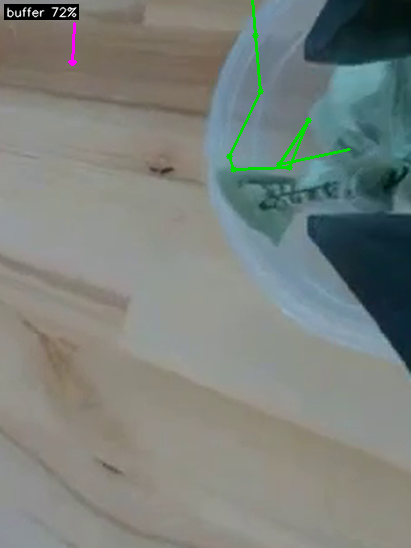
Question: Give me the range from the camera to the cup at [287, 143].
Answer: Looks like 6.8in.

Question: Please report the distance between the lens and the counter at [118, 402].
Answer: Somewhere near 9.5in.

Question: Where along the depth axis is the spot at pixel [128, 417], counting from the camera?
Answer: It's about 9.4in away.

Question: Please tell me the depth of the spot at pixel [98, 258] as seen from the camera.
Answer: Somewhere near 9.7in.

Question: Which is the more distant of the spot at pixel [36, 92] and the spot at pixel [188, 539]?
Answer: That would be the spot at pixel [36, 92].

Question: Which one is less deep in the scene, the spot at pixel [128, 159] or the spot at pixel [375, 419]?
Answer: The spot at pixel [375, 419] sits closer.

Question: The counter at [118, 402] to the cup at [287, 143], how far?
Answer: 5.0in

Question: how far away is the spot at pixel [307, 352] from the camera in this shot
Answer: Its depth is about 7.9in.

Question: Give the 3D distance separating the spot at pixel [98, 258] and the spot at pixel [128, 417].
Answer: It's about 2.5in.

